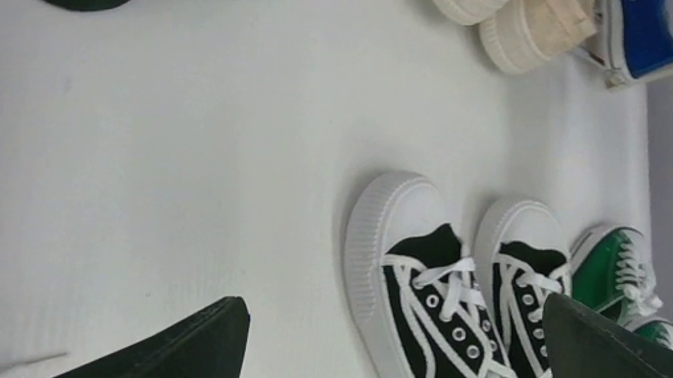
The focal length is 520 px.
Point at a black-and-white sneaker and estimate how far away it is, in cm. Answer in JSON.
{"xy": [419, 315], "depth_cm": 35.8}
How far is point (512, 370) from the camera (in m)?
0.376
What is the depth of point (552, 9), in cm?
43.1
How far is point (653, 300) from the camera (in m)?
0.548
